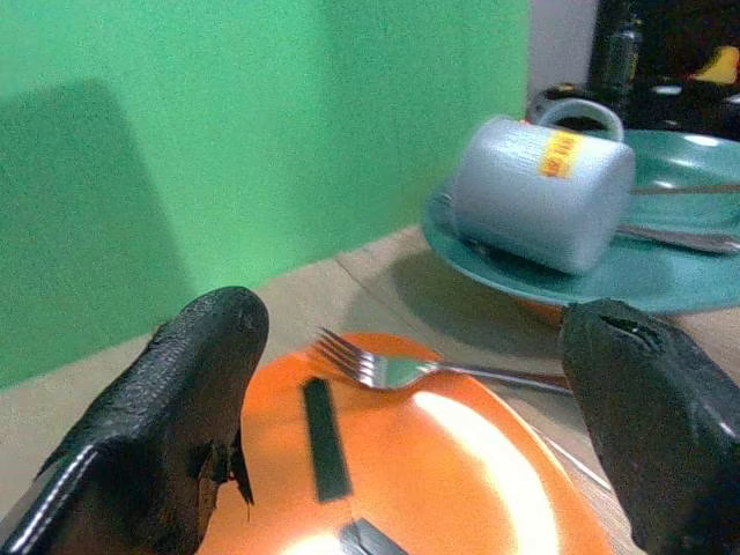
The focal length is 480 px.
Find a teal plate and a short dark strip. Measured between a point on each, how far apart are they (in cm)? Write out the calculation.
Teal plate: at (661, 280), depth: about 26.5 cm
Short dark strip: at (330, 467), depth: about 24.2 cm
Offset across the image: about 20.7 cm
Depth offset = 26.5 - 24.2 = 2.3 cm
Total distance = sqrt(offset across the image^2 + depth offset^2) = sqrt(20.7^2 + 2.3^2) = 20.8 cm
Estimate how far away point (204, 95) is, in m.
0.326
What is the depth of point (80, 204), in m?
0.317
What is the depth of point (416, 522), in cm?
21.4
